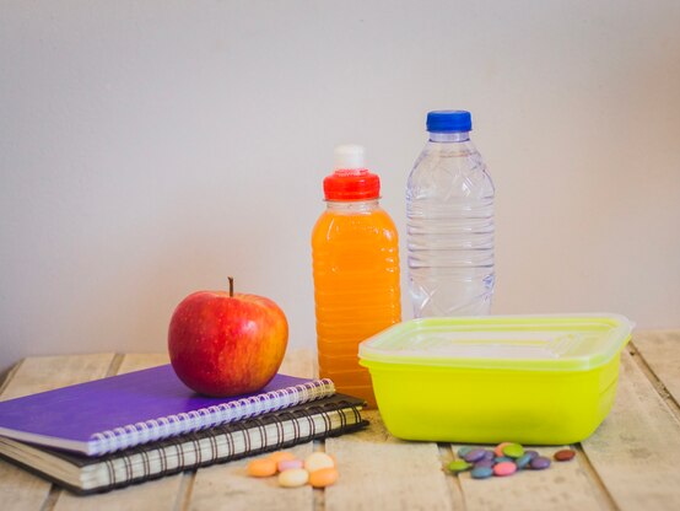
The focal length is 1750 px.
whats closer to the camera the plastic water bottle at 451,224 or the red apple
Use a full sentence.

Of the plastic water bottle at 451,224 and the red apple, the camera is closer to the red apple.

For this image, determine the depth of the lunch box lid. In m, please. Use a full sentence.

The range from the camera to the lunch box lid is 1.14 m.

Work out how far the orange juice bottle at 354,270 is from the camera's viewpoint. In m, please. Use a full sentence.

The depth at the orange juice bottle at 354,270 is 1.18 m.

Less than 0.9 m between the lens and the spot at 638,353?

No.

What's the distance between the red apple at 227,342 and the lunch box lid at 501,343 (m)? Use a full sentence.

The segment joining the red apple at 227,342 and the lunch box lid at 501,343 has a length of 0.18 m.

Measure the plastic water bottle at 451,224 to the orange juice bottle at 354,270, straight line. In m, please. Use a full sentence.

A string stretched from the plastic water bottle at 451,224 to the orange juice bottle at 354,270 would measure 0.13 m.

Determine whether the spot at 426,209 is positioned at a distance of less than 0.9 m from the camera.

No.

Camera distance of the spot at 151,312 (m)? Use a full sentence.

Measured from the camera, the spot at 151,312 is 1.35 m away.

